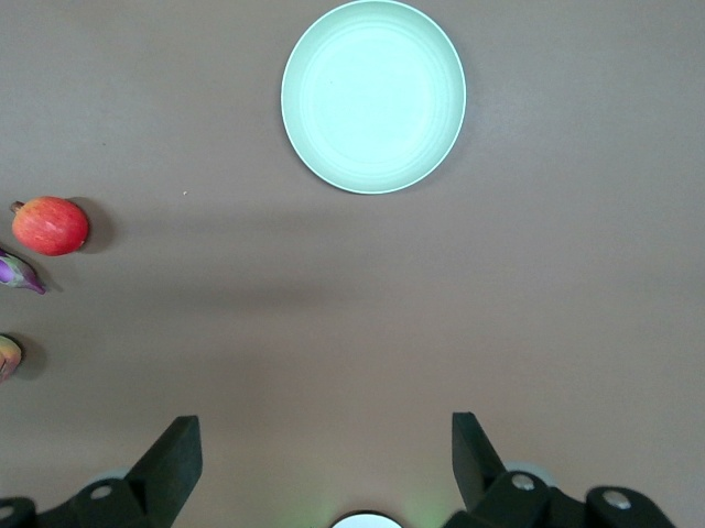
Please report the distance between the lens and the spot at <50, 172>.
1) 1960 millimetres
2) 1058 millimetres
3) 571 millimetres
3

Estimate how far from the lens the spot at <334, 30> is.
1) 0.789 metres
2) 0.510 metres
2

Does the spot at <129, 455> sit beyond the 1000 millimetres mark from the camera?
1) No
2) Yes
1

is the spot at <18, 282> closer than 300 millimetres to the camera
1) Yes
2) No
2

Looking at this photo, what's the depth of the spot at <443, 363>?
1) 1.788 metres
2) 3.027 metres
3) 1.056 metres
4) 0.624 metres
4

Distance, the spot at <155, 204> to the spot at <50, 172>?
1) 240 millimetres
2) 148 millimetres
2

